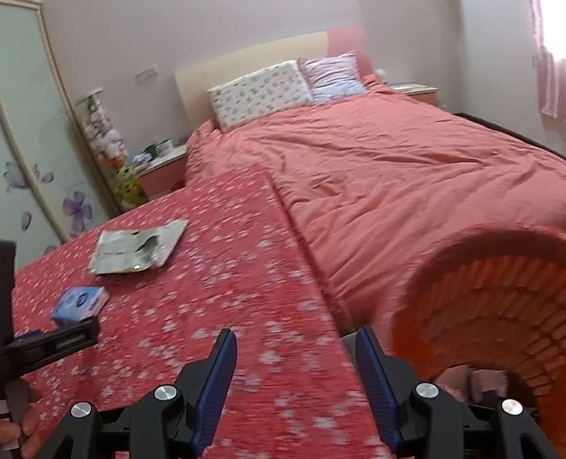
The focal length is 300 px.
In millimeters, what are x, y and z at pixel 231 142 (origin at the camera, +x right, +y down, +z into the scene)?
(-282, -478, 1570)

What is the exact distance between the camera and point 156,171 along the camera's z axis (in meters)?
1.840

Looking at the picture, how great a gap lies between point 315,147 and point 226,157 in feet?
1.433

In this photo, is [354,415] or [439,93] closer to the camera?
[354,415]

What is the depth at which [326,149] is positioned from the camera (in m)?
1.188

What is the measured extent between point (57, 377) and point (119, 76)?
2227 mm

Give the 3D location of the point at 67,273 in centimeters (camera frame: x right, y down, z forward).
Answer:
(-32.4, 5.6, 36.0)

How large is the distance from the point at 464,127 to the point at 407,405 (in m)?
1.373

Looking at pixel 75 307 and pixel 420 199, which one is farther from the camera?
pixel 420 199

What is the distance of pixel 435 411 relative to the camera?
5.8cm

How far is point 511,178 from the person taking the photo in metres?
0.682

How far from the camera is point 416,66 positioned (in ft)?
7.091

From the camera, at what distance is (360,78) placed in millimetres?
1973

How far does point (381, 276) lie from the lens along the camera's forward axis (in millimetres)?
544

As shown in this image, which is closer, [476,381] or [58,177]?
[476,381]

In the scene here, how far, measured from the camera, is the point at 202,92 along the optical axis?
74.22 inches

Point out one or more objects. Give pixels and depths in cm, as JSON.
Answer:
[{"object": "orange basket", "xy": [540, 332], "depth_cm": 22.7}]

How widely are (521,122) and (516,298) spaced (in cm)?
249.1
